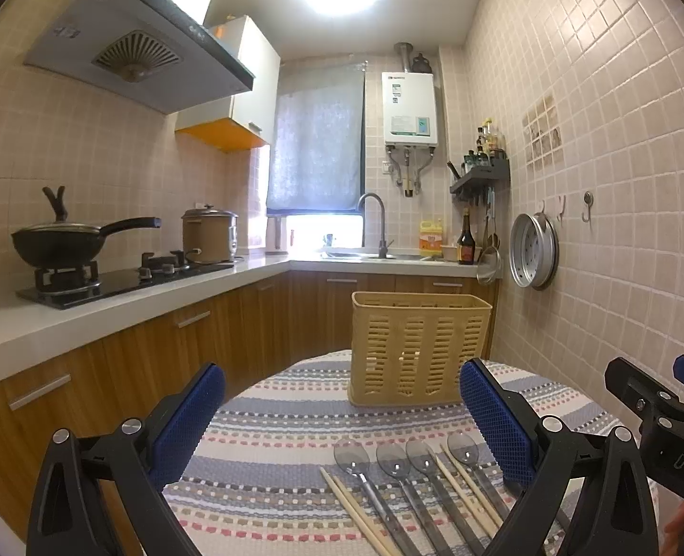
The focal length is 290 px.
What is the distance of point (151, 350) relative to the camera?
1.790ft

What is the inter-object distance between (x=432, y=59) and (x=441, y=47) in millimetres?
132

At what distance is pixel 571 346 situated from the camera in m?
0.629

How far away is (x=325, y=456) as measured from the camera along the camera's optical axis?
276 mm

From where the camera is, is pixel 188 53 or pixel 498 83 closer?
pixel 188 53

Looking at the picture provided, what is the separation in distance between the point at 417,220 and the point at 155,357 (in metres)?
1.680

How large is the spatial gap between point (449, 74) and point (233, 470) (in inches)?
85.55

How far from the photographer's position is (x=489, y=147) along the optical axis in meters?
1.143

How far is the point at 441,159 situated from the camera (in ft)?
5.716

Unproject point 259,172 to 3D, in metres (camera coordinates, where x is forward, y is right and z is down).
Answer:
(1.836, -0.552, -0.709)

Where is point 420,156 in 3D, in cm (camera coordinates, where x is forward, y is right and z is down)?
(175.0, 51.1, -79.2)

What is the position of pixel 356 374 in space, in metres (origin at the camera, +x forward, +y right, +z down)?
(0.371, 0.020, 0.126)

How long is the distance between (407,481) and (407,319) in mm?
190

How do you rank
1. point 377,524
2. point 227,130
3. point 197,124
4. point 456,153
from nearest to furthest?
point 377,524, point 197,124, point 227,130, point 456,153

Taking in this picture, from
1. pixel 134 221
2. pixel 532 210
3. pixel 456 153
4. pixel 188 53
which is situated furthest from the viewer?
pixel 456 153

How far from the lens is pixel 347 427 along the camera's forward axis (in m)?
0.328

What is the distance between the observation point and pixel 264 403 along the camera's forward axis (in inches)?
14.52

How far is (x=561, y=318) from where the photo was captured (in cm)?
70.6

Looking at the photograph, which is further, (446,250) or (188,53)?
(446,250)

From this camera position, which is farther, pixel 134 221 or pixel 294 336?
pixel 294 336

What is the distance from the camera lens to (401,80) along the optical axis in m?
1.594

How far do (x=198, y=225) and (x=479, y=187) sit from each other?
4.327ft

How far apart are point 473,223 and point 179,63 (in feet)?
4.905
